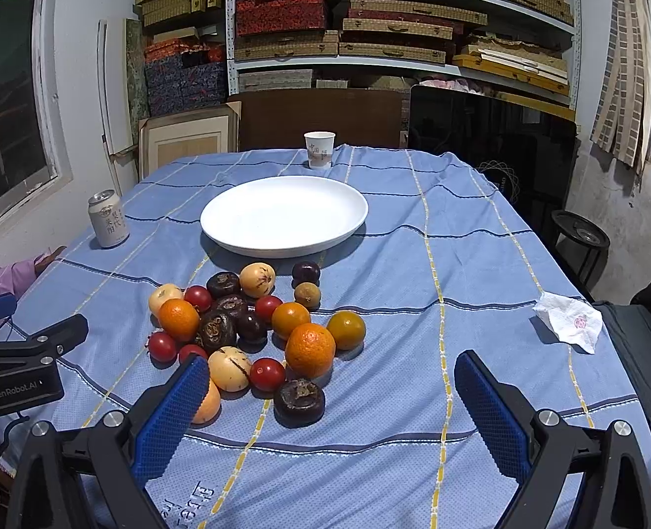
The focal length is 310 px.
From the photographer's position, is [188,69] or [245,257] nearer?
[245,257]

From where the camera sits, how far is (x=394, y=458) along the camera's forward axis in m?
0.18

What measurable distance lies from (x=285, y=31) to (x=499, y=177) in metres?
1.30

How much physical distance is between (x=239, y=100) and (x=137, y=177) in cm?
81.1

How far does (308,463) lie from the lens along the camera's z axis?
187 millimetres

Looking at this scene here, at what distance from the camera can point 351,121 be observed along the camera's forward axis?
1.41 meters

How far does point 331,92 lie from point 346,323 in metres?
1.41

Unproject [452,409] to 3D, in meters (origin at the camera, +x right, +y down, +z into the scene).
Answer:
(0.104, 0.120, 0.216)

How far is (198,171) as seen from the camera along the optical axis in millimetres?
734

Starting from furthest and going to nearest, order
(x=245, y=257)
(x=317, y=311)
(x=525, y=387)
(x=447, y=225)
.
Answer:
(x=447, y=225) > (x=245, y=257) > (x=317, y=311) > (x=525, y=387)

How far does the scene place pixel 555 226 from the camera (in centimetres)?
115.3

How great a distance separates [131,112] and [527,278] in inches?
78.46

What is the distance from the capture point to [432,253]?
0.41 m

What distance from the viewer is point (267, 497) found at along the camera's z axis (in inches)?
6.43

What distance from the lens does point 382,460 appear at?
0.605 ft

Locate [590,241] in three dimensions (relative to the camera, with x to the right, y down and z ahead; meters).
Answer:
(1.244, -0.114, 1.026)

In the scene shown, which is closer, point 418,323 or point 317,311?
point 418,323

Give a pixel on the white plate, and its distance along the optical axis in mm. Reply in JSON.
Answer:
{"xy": [283, 217], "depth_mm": 490}
